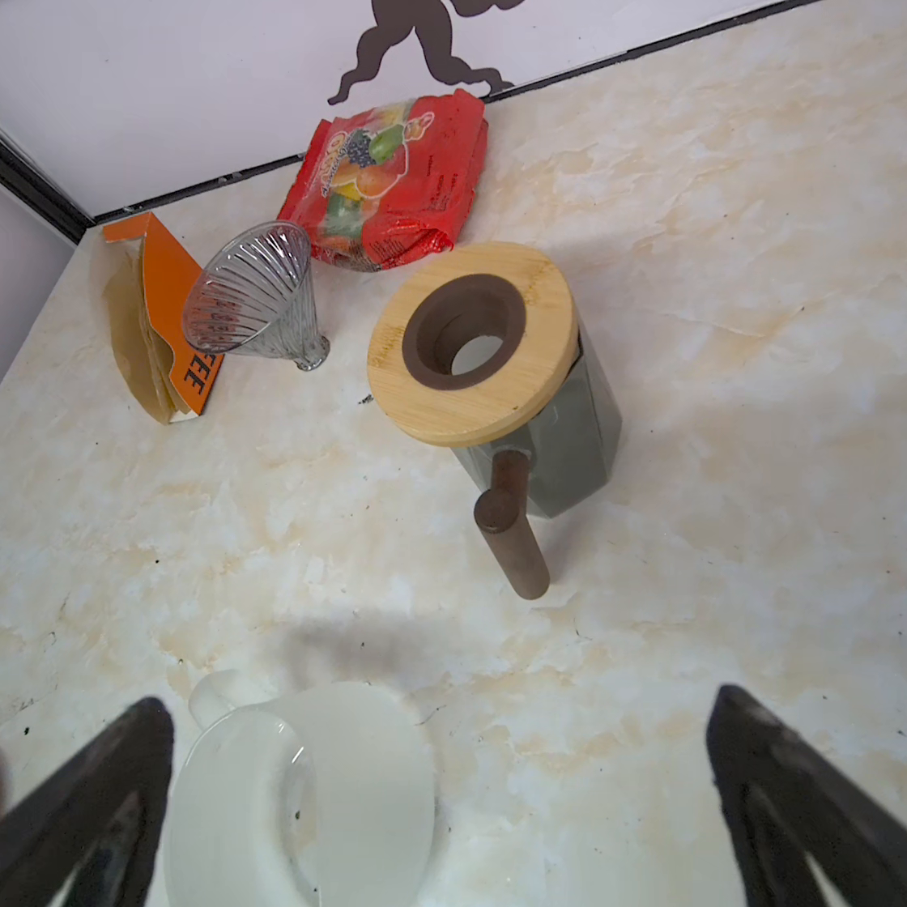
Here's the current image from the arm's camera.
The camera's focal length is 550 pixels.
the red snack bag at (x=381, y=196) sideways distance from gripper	Left: 0.039 meters
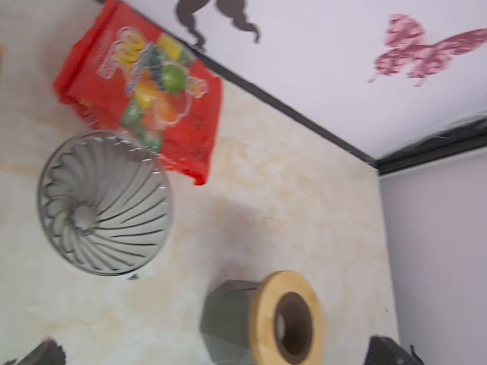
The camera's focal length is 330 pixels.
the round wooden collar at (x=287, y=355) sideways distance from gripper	Right: 0.071 meters
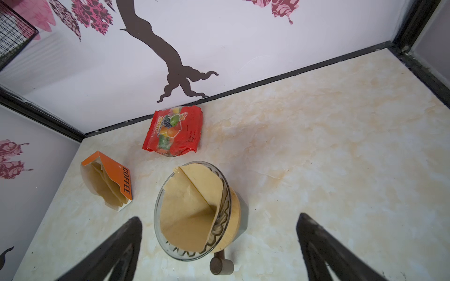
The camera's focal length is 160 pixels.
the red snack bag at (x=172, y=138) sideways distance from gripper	Left: 0.126 meters
